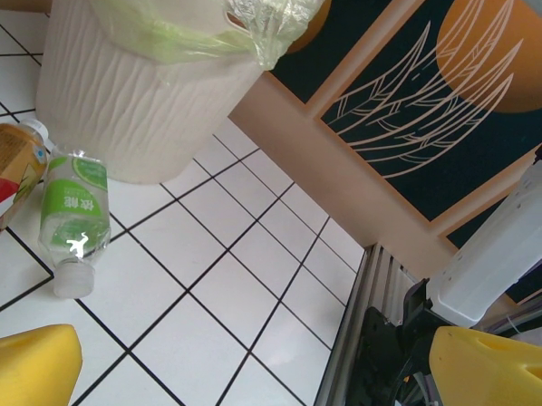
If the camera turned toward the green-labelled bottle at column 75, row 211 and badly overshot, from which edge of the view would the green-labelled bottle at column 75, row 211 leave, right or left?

right

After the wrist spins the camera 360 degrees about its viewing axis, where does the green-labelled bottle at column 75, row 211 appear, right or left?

left

